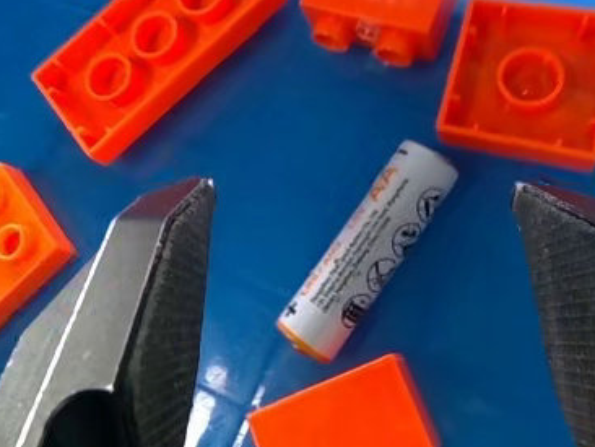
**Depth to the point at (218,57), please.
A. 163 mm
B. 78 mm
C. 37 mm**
A. 163 mm

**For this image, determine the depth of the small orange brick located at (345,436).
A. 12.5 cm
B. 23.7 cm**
A. 12.5 cm

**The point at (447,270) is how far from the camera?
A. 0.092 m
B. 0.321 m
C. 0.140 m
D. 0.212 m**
C. 0.140 m

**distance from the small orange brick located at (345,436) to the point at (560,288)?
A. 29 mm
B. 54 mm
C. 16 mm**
B. 54 mm

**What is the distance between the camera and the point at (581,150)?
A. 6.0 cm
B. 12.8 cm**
B. 12.8 cm

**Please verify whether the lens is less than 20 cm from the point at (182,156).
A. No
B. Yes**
B. Yes

